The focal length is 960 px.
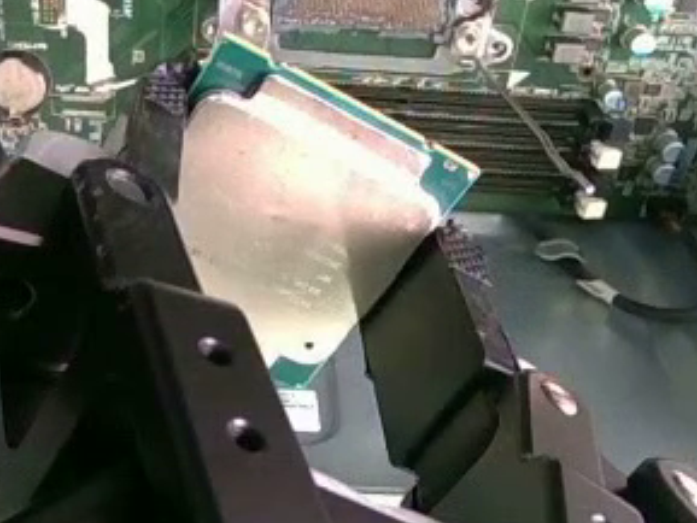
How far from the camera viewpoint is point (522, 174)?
0.351 m

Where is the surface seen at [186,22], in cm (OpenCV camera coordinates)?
(-5.3, -7.9, 30.9)

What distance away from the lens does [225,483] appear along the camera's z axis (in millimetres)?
73

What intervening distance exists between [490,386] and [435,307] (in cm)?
1.8

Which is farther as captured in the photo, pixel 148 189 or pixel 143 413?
pixel 148 189

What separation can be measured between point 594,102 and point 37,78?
0.190 m

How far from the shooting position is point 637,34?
0.321 metres

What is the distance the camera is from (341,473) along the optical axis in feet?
0.799

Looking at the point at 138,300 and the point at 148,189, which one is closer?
the point at 138,300

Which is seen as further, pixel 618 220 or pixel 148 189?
pixel 618 220

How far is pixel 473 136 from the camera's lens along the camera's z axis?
13.41 inches

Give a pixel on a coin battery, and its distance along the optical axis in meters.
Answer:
(18,80), 0.308 meters

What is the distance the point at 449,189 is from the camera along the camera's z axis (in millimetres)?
150

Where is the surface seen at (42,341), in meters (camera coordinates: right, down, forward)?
(-0.035, 0.009, 0.106)

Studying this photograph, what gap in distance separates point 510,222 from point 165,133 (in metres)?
0.247

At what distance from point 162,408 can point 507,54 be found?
26.9 centimetres

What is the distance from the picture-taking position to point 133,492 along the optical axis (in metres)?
0.077

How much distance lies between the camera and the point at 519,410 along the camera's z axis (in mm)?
121
